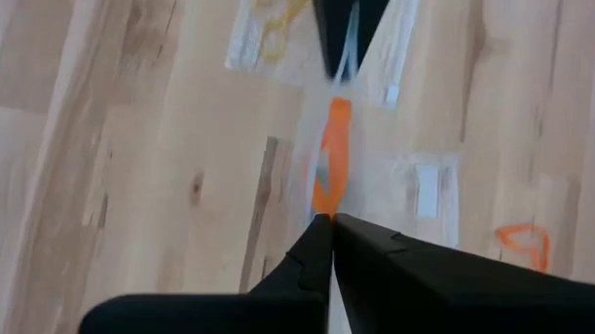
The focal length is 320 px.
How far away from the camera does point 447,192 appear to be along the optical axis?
28.6 cm

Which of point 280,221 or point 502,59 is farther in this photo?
point 502,59

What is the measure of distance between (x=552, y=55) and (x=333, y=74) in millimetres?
315

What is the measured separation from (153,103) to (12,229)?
0.481ft

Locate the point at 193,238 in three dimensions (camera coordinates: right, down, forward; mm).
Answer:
(-86, 59, 260)

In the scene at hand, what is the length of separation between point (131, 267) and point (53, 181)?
0.093 m

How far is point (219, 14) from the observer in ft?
0.902

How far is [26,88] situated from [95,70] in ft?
0.179

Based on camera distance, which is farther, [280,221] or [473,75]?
[473,75]

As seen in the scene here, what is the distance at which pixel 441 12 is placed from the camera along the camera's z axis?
0.980ft

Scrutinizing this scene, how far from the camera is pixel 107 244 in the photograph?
252 mm

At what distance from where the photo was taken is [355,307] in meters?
0.077

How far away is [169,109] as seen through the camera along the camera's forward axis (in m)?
0.265

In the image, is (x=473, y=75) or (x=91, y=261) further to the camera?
(x=473, y=75)

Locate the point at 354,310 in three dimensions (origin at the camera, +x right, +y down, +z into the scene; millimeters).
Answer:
(14, 36, 78)

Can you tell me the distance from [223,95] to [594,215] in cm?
37.0

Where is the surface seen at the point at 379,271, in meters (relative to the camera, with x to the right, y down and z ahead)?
(0.017, 0.022, 0.066)

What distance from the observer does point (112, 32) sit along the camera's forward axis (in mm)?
264

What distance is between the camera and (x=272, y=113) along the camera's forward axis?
0.898ft

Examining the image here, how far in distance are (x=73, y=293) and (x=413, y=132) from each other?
12.40 inches

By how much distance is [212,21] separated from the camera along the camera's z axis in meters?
0.274
